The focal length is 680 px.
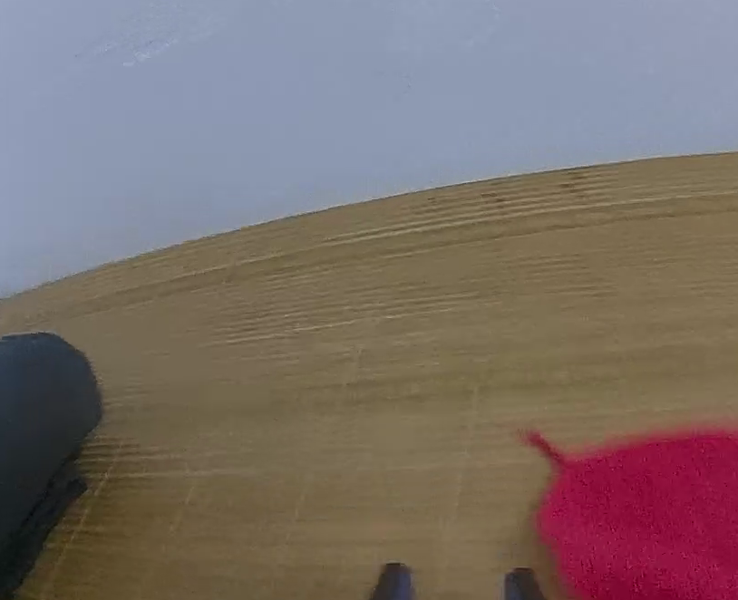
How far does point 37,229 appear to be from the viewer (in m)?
0.56

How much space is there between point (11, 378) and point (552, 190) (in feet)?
0.98

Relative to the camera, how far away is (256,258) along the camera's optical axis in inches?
16.87

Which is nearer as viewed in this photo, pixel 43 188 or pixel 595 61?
pixel 595 61

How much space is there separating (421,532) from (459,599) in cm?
3.1

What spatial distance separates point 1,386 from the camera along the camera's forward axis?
0.919 ft

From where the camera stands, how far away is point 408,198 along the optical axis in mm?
419

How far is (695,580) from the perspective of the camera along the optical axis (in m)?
0.16

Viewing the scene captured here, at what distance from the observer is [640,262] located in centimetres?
29.1

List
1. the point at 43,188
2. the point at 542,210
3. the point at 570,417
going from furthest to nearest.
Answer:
the point at 43,188 > the point at 542,210 > the point at 570,417

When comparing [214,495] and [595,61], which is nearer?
[214,495]

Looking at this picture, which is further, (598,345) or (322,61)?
(322,61)

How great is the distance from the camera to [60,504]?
0.29 m

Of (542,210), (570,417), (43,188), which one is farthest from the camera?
(43,188)

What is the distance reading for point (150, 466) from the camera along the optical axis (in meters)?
0.29

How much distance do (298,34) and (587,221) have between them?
0.717 ft

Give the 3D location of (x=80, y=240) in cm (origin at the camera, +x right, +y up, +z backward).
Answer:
(-25.0, 5.8, -55.0)

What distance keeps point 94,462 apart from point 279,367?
10.8cm

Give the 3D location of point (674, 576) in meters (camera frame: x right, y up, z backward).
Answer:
(0.083, -0.075, -0.161)

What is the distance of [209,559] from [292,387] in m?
0.09

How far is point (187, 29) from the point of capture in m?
0.43

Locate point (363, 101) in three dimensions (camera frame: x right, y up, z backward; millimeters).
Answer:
(-6, 128, -424)

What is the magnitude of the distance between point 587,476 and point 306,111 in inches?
12.45
